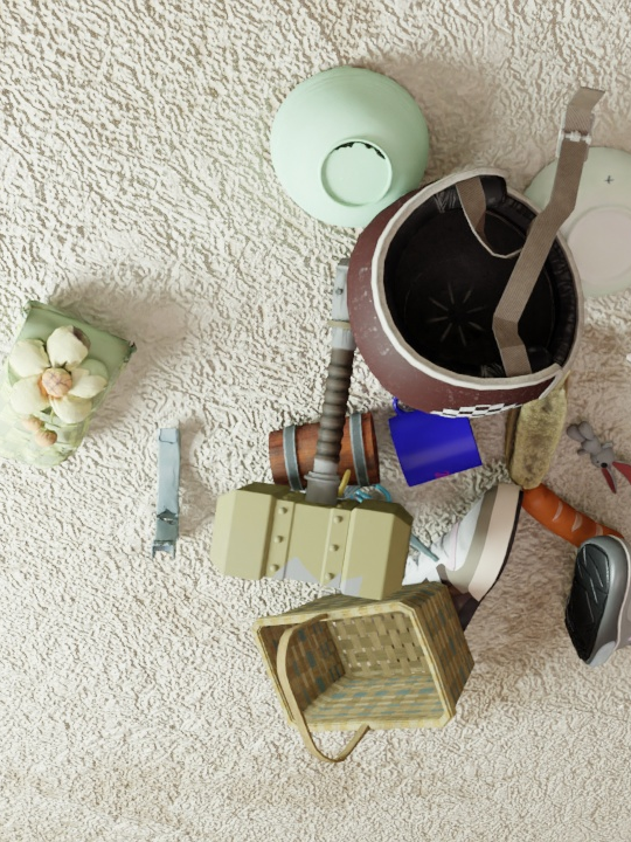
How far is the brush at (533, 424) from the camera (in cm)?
119.3
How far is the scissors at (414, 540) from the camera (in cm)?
120.4
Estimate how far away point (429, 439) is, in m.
1.13
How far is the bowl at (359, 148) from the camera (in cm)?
99.1
